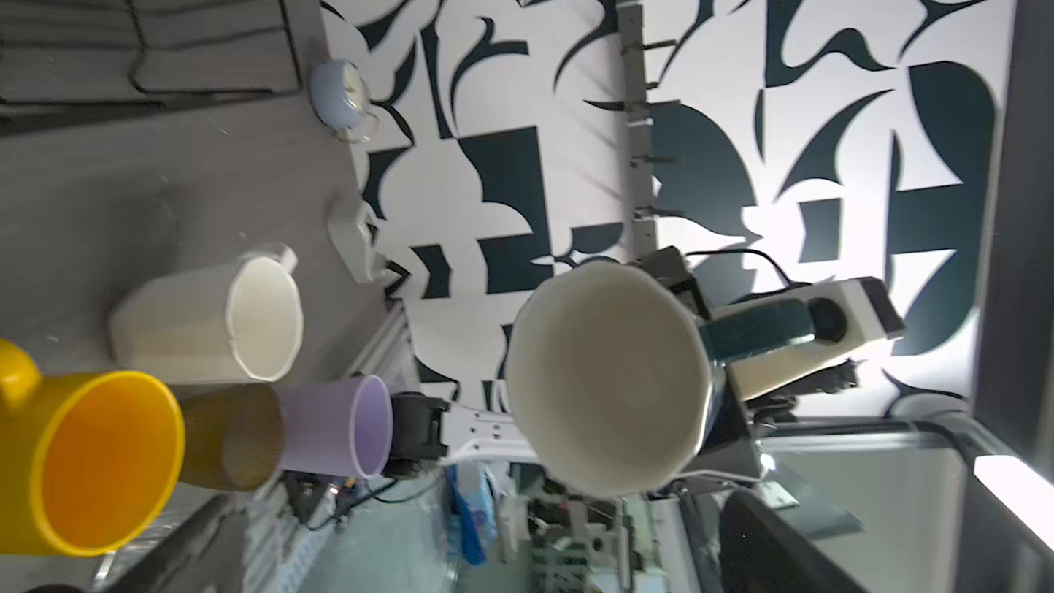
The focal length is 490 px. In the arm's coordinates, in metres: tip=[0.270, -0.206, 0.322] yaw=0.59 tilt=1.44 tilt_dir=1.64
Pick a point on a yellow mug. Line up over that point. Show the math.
Yellow mug: pixel (33, 465)
Going straight down, the gripper lands: left of the picture
Gap right in the picture ~ 0.068 m
Gap up in the picture ~ 0.033 m
Picture right, in the arm's axes = (cos(yaw), sin(yaw)) = (cos(0.59), sin(0.59)) = (0.831, 0.556)
Picture up, in the arm's axes = (-sin(yaw), cos(yaw)) = (-0.556, 0.831)
Move = gap right * picture right + gap up * picture up = 0.068 * (0.831, 0.556) + 0.033 * (-0.556, 0.831) = (0.038, 0.065) m
Goal = tip + move = (0.270, -0.206) + (0.038, 0.065) = (0.308, -0.141) m
Distance to move = sqrt(0.038**2 + 0.065**2) = 0.075 m
Lined up before the move (within 0.02 m)? 0.075 >= 0.02, so no
